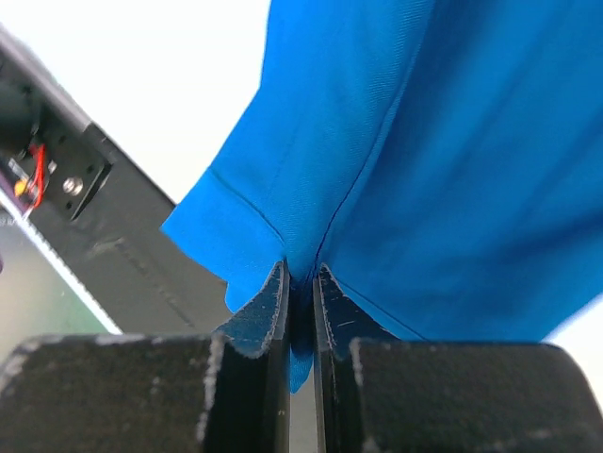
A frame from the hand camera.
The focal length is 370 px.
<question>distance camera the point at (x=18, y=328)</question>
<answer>Roughly 36.2 centimetres.</answer>
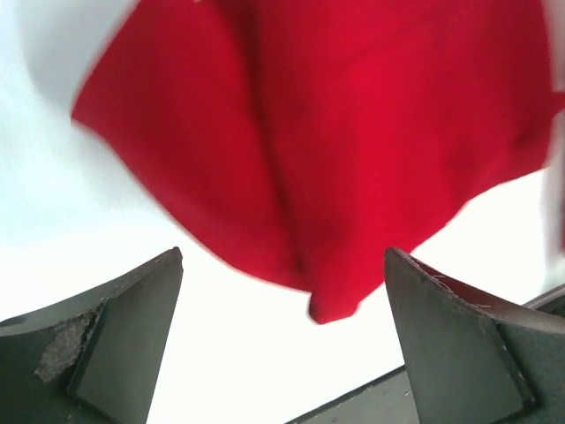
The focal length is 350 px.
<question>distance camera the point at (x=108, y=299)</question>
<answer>Roughly 8.9 centimetres.</answer>
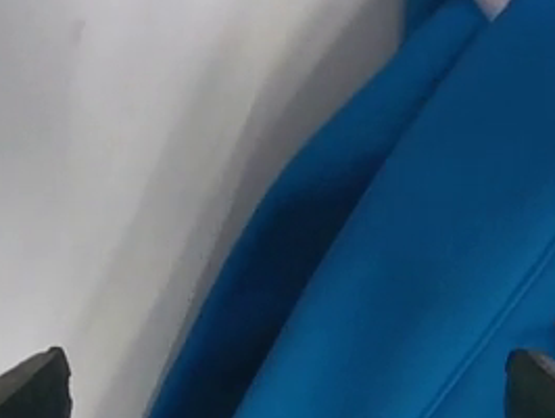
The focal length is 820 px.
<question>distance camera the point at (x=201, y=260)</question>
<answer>Roughly 21.4 centimetres.</answer>
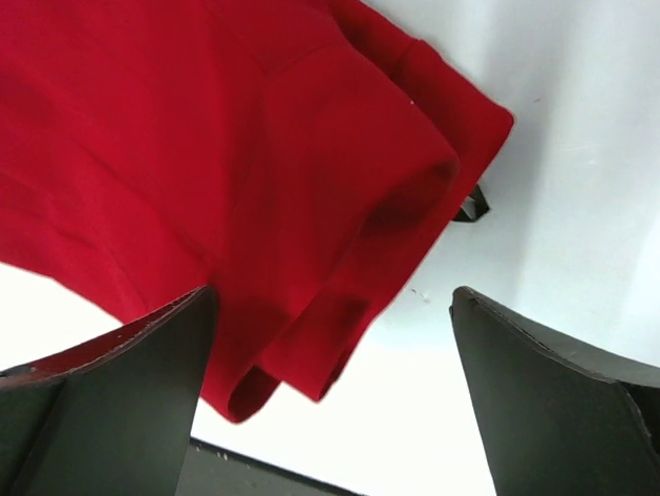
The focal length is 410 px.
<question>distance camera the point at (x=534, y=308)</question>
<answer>Roughly 16.8 centimetres.</answer>
